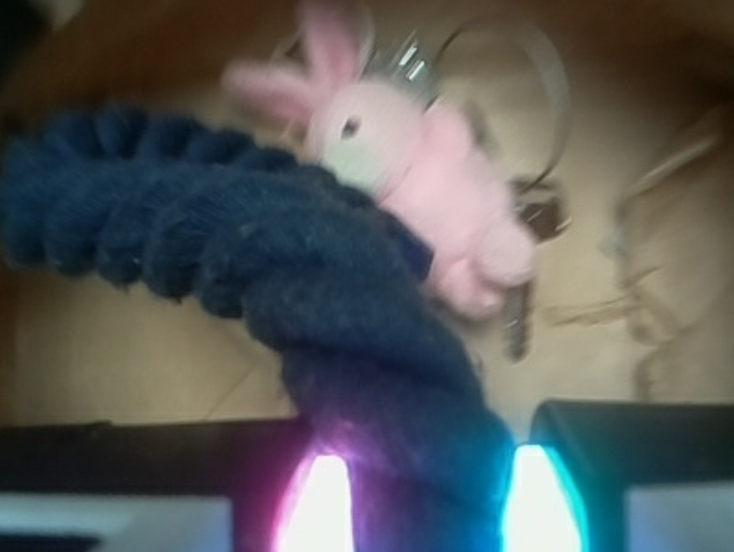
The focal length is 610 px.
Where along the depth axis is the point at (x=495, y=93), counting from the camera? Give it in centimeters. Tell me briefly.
Looking through the camera, the point at (x=495, y=93) is about 19.0 centimeters away.

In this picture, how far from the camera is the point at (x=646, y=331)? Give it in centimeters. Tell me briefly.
The point at (x=646, y=331) lies at roughly 18.9 centimeters from the camera.

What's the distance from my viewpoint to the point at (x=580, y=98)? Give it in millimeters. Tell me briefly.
From where the picture was taken, the point at (x=580, y=98) is about 192 millimeters away.

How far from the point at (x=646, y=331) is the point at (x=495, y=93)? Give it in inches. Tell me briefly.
As the crow flies, the point at (x=495, y=93) to the point at (x=646, y=331) is 3.5 inches.

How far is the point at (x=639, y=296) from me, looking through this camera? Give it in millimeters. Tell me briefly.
The depth of the point at (x=639, y=296) is 190 millimeters.

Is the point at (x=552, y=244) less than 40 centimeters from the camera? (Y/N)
Y

